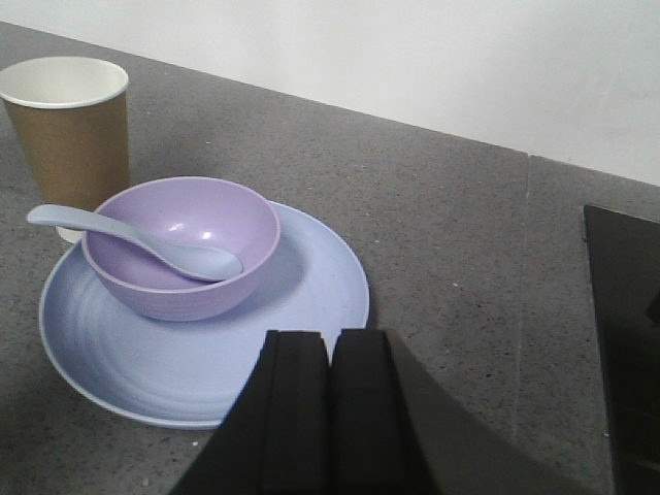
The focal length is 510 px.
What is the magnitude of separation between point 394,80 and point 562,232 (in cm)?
28.8

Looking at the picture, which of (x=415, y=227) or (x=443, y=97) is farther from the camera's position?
(x=443, y=97)

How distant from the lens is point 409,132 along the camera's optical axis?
0.67 metres

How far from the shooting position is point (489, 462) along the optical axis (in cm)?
6.8

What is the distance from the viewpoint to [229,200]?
41.4 cm

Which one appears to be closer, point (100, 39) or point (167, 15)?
point (167, 15)

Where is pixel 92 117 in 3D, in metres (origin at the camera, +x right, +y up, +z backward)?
(-0.167, 0.080, -0.360)

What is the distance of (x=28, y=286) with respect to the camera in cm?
38.3

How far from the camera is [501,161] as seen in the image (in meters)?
0.63

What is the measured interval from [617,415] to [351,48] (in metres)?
0.51

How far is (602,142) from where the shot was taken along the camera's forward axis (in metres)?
0.62

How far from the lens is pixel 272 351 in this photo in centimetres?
10.2

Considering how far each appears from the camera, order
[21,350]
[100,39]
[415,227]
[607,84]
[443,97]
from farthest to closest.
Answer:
1. [100,39]
2. [443,97]
3. [607,84]
4. [415,227]
5. [21,350]

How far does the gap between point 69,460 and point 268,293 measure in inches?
6.47

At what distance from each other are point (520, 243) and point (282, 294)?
24.9 centimetres

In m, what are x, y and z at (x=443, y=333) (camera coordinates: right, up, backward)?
(0.087, -0.078, -0.391)

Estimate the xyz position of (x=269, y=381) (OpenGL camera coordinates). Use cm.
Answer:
(-1.1, -2.7, -9.3)

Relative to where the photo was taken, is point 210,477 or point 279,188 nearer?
point 210,477

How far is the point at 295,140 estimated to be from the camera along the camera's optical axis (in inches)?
24.33

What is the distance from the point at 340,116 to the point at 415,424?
0.64 metres

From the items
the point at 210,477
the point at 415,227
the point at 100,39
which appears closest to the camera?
the point at 210,477

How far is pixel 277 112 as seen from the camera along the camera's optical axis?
2.217 ft

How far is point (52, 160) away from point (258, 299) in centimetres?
18.0
